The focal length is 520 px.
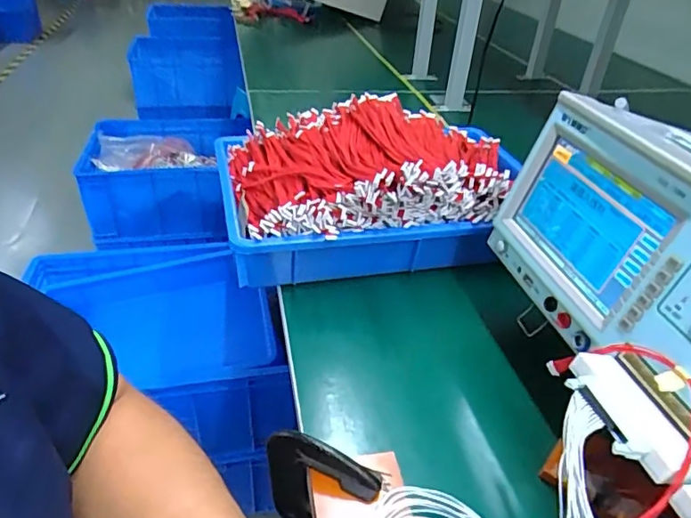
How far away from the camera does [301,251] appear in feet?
1.897

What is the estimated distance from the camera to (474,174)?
0.617 meters

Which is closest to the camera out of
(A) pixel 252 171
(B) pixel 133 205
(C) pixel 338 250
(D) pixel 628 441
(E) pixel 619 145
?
(D) pixel 628 441

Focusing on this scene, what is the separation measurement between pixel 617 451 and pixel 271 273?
1.284 feet

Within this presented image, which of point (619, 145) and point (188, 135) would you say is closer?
point (619, 145)

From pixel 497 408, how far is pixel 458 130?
44.2cm

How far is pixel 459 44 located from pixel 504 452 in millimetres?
1544

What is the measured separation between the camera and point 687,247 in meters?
0.351

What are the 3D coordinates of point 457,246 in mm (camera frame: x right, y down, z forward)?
(135, -15, 633)

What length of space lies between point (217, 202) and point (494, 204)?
0.976m

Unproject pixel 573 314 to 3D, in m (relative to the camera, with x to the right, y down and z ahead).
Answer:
(0.192, 0.047, 0.440)

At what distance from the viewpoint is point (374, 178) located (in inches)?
22.59

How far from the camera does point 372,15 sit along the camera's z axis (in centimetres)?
177.2

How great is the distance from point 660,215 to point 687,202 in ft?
0.084

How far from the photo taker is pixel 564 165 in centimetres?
47.6

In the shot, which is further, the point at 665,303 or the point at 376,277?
the point at 376,277

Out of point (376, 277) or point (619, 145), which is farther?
point (376, 277)

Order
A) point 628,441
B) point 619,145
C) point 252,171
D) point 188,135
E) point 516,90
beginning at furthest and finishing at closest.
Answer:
point 188,135
point 516,90
point 252,171
point 619,145
point 628,441

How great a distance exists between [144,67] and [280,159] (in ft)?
7.099

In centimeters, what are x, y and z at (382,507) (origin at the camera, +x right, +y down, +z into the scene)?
(2.8, 19.1, 40.2)

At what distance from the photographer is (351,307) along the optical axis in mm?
637

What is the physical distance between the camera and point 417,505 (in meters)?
0.403

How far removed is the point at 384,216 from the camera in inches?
23.50
